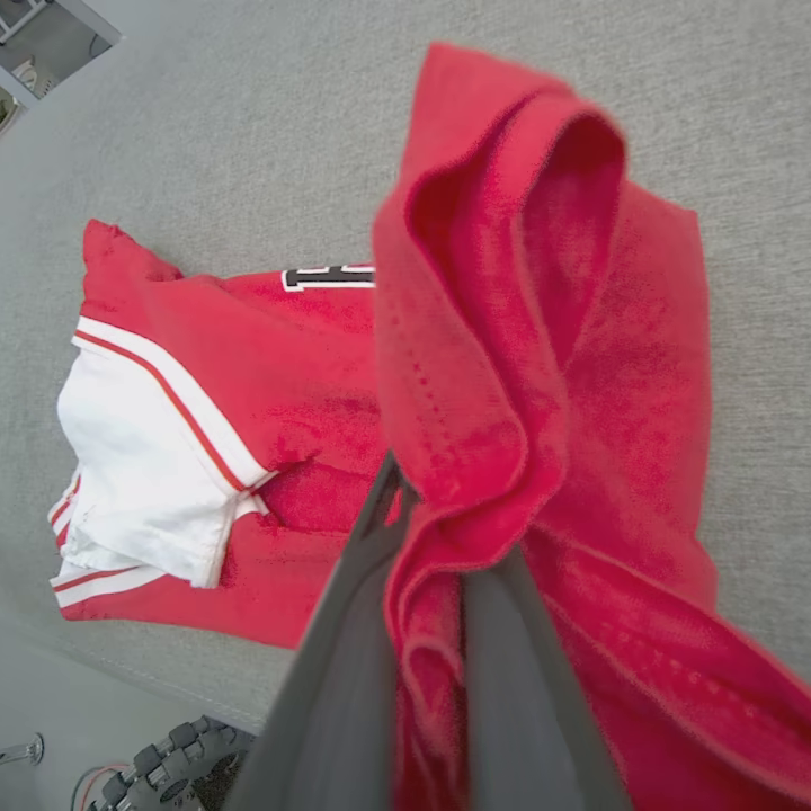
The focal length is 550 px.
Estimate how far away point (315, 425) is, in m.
0.217
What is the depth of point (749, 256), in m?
0.161
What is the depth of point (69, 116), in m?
0.472
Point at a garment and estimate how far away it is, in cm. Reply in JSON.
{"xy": [219, 401], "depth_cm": 23.6}
